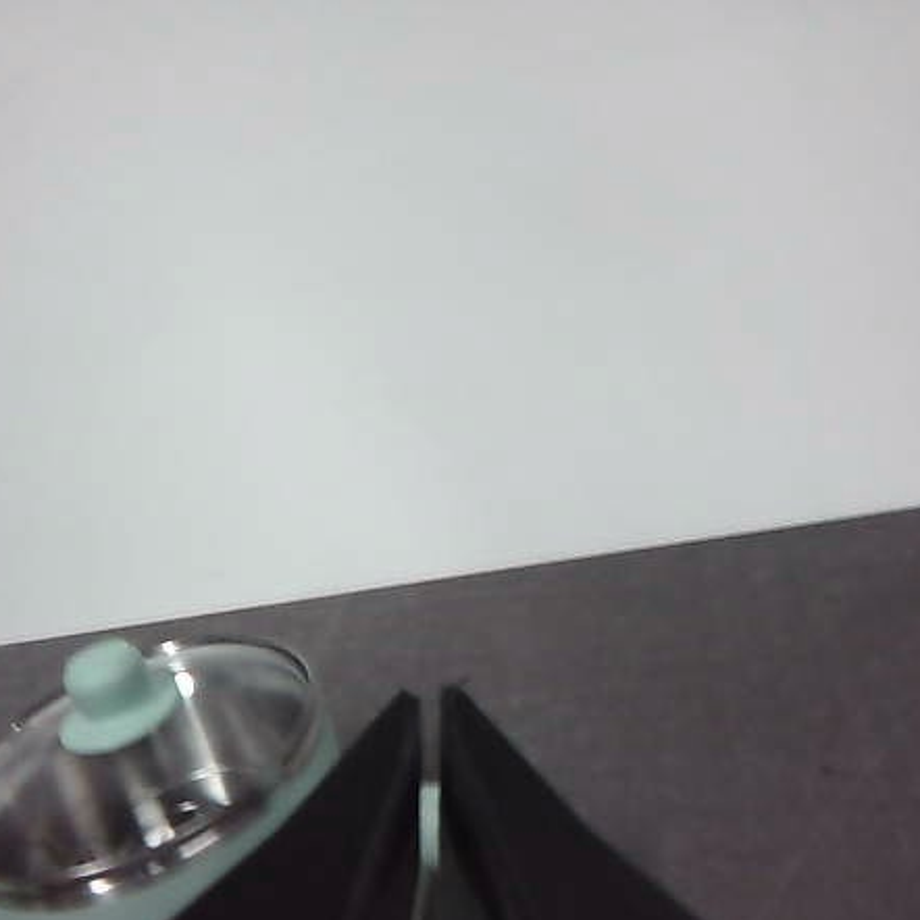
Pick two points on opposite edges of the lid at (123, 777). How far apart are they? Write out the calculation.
Real size ≈ 15.0 cm
Endpoints: (6, 904), (248, 643)
Size in the image = √((248 - 6)² + (904 - 643)²) = 356 px
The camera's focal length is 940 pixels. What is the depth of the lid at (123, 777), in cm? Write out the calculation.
Distance = focal length · real size / size in the image = 940 · 15.0 / 356 = 39.6 cm
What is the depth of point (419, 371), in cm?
75.3
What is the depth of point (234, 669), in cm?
44.2
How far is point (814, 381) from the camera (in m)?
0.706
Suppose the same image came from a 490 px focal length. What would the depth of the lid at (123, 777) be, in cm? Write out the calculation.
Distance = focal length · real size / size in the image = 490 · 15.0 / 356 = 20.6 cm
